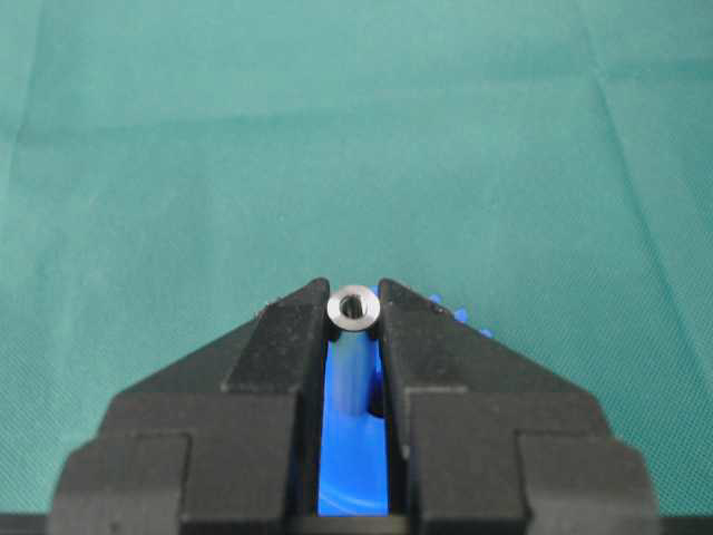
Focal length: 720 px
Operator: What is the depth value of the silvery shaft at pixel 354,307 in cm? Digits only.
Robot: 14.3
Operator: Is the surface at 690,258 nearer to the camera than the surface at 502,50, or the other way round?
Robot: surface at 690,258
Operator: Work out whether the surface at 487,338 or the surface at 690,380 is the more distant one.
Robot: surface at 690,380
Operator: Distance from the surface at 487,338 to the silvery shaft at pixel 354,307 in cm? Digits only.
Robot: 3.4
